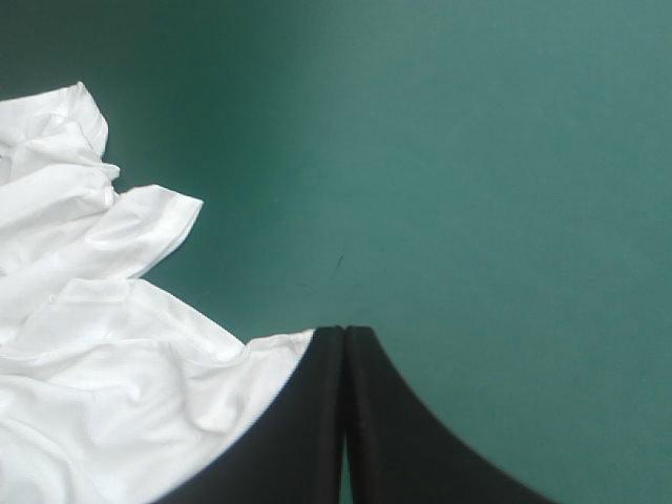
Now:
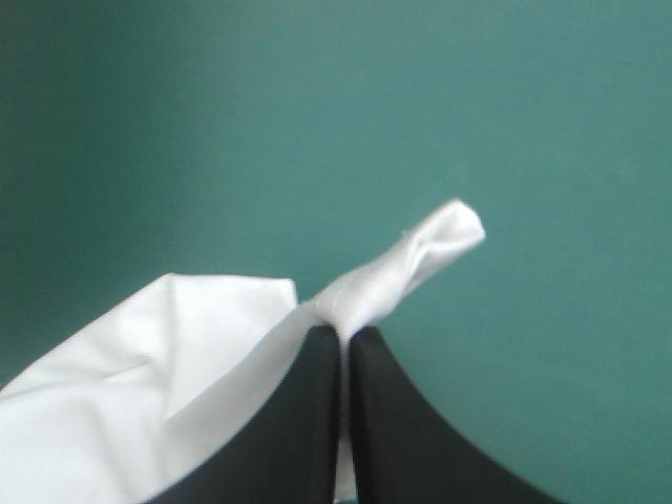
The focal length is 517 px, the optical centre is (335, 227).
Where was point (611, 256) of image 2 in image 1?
[558, 158]
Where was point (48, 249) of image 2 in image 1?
[271, 121]
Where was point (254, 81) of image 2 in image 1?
[376, 59]
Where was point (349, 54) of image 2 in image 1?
[426, 50]
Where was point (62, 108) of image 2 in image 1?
[283, 62]
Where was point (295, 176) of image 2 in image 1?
[392, 103]
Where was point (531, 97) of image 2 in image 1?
[524, 79]
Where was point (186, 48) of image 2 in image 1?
[344, 41]
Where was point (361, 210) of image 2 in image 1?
[425, 122]
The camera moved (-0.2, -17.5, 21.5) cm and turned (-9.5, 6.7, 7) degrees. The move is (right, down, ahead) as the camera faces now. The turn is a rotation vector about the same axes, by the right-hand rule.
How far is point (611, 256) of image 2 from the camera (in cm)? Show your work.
Same point in image 1: (558, 158)
Lens distortion: small
Without the rotation = (558, 158) rotated by (9.5, -6.7, -7) degrees = (482, 49)
Parallax in y = 49 - 256 = -207 px
Pixels from centre = 49 - 227 = -178 px
Depth = (focal length * move down - pixels from centre * move ahead) / parallax = (517 * (-17.5) - (-178) * 21.5) / (-207) = (-9047.5 - (-3827)) / (-207) = -5220.5 / (-207) = 25.2 cm
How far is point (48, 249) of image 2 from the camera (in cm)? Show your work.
Same point in image 1: (271, 121)
Lens distortion: small
Without the rotation = (271, 121) rotated by (9.5, -6.7, -7) degrees = (185, 37)
Parallax in y = 37 - 249 = -212 px
Pixels from centre = 37 - 227 = -190 px
Depth = (focal length * move down - pixels from centre * move ahead) / parallax = (517 * (-17.5) - (-190) * 21.5) / (-212) = (-9047.5 - (-4085)) / (-212) = -4962.5 / (-212) = 23.4 cm
